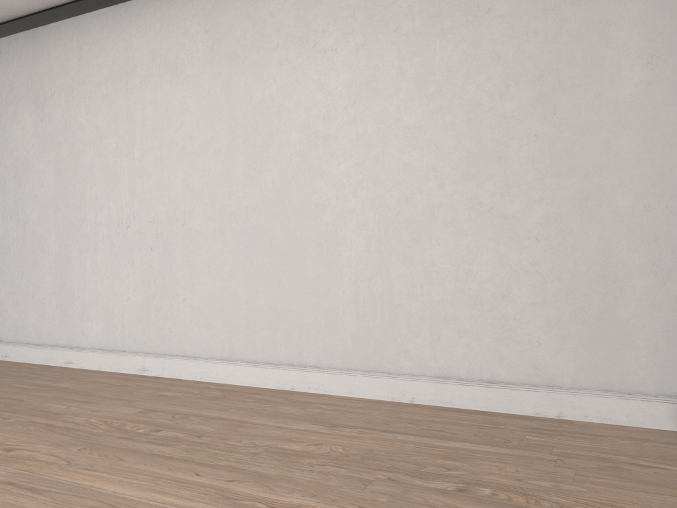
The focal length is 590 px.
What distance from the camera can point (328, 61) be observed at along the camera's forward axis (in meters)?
3.19

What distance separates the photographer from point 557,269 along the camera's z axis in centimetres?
266

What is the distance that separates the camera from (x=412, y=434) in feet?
7.90

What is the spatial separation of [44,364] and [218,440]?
2.46 m

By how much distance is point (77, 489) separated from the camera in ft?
6.03

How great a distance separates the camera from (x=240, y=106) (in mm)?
3453

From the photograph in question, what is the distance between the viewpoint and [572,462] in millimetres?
2049

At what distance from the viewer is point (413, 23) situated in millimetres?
2972

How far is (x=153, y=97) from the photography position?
3766 millimetres

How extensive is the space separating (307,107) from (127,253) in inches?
62.3

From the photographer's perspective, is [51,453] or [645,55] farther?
[645,55]

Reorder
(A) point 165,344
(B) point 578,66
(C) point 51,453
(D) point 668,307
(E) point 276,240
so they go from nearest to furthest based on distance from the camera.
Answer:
(C) point 51,453, (D) point 668,307, (B) point 578,66, (E) point 276,240, (A) point 165,344

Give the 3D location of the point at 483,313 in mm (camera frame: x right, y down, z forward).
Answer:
(694, 259, 2804)

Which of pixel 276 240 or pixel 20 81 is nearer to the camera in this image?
pixel 276 240

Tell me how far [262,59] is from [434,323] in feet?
5.90

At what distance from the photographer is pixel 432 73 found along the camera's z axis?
2.92 metres

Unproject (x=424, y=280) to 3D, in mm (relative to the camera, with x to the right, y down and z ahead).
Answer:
(429, 109, 2940)

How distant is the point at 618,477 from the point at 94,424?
6.90ft

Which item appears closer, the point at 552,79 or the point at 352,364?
the point at 552,79

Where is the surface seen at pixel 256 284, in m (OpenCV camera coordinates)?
(-0.48, 0.15, 3.40)

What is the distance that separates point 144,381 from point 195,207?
1102mm

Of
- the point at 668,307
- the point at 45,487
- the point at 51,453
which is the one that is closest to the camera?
the point at 45,487

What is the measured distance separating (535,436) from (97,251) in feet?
9.94
